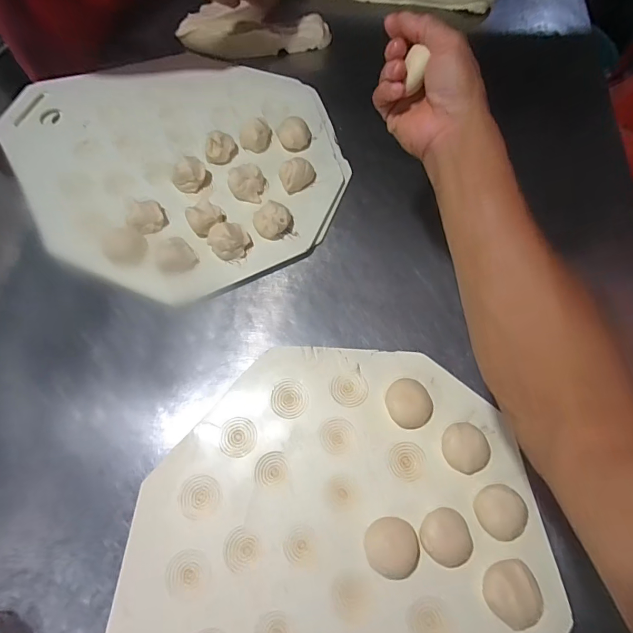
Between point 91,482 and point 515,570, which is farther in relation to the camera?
point 91,482

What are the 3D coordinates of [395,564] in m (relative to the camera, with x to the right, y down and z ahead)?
(0.076, 0.240, 0.395)

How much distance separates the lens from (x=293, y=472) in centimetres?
44.0

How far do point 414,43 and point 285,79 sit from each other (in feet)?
1.14

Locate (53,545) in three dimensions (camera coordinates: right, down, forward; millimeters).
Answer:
(-271, 236, 420)

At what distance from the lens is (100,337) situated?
50.9cm

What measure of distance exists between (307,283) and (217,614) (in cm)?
36.8

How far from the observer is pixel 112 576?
1.341 ft

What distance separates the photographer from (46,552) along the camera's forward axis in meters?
0.42

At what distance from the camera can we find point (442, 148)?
0.33m

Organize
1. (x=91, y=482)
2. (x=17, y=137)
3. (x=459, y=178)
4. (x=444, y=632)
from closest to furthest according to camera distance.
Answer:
(x=459, y=178) < (x=444, y=632) < (x=91, y=482) < (x=17, y=137)

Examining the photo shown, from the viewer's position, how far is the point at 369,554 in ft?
1.29

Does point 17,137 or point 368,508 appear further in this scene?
point 17,137

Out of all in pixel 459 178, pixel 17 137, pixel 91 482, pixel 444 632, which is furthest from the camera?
pixel 17 137

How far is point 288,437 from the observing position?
0.45 m

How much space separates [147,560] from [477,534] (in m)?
0.33

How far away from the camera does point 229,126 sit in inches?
24.18

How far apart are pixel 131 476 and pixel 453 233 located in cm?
40.9

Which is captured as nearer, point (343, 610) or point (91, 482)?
point (343, 610)

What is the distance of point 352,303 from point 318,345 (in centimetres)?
7.2

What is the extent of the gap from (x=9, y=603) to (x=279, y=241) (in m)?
0.48

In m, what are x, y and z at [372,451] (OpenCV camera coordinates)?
(0.061, 0.147, 0.443)

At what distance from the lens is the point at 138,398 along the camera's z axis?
1.556ft
